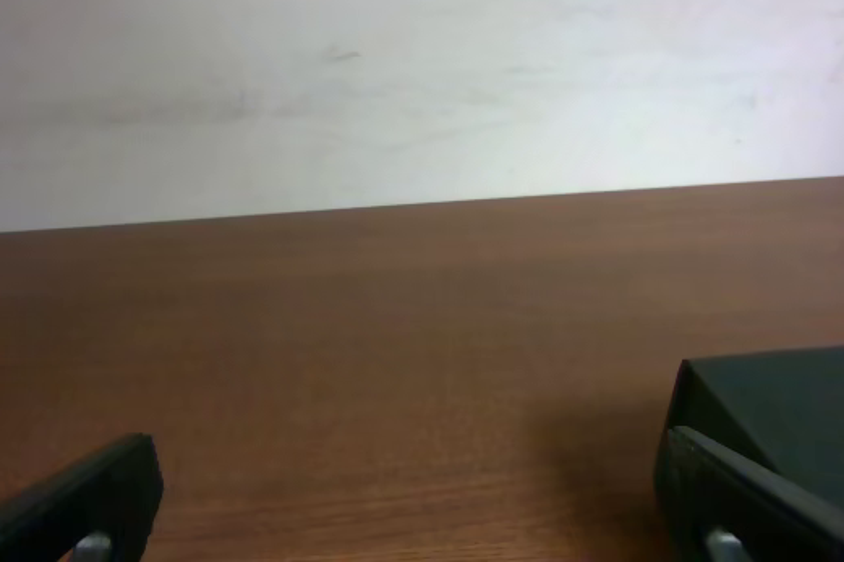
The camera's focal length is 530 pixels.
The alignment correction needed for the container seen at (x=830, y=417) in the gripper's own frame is 171mm right and 74mm down.
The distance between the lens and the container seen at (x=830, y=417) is 212mm.
